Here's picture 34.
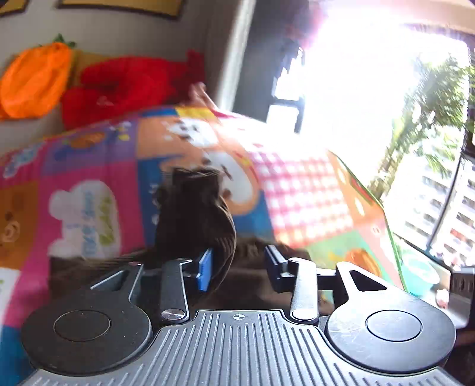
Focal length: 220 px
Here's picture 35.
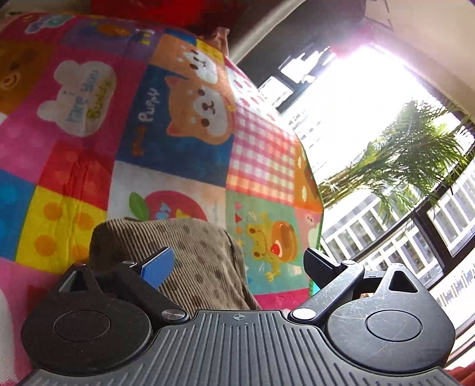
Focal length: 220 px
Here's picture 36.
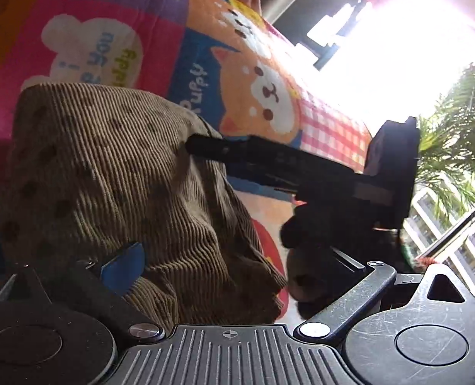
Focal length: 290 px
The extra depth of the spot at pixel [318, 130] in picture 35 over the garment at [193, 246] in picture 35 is 222.6 cm.
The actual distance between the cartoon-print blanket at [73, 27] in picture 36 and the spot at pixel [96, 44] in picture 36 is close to 3.7 cm.
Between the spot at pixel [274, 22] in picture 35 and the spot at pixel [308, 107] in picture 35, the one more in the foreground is the spot at pixel [274, 22] in picture 35.
